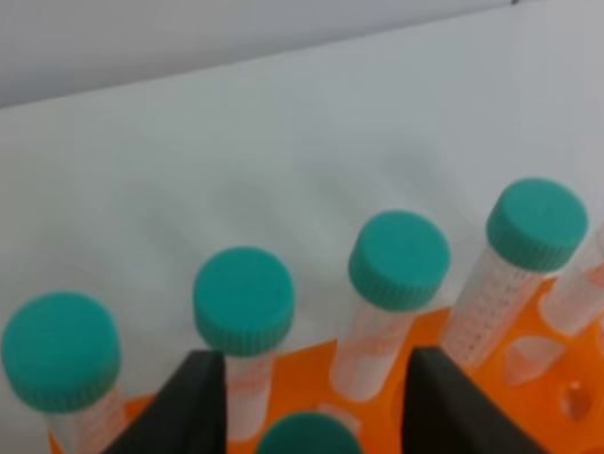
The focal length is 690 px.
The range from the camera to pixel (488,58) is 37 cm.
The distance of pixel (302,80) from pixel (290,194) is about 7 cm.
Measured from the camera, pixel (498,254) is 16 cm away.
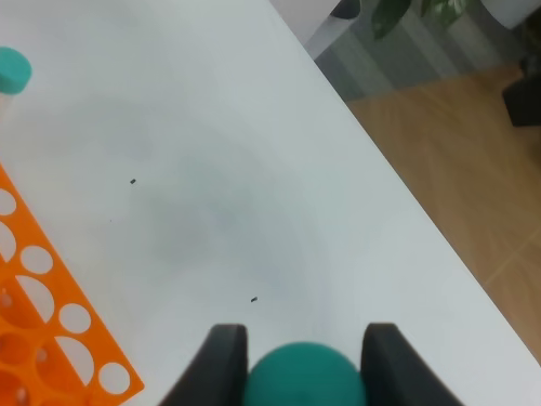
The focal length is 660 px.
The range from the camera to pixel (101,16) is 55 cm.
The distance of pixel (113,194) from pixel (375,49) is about 232 cm.
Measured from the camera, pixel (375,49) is 263 cm away.
